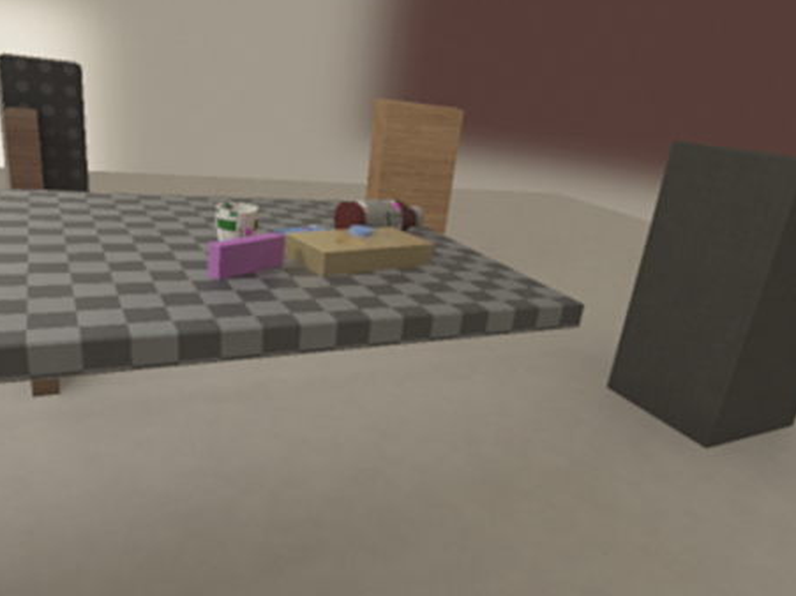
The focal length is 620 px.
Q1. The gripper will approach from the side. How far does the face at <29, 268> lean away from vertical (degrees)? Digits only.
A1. 90

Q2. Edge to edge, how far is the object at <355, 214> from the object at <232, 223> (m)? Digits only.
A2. 0.138

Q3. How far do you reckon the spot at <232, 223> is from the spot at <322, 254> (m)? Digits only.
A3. 0.109

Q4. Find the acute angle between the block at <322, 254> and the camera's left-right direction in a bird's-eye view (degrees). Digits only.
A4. 40

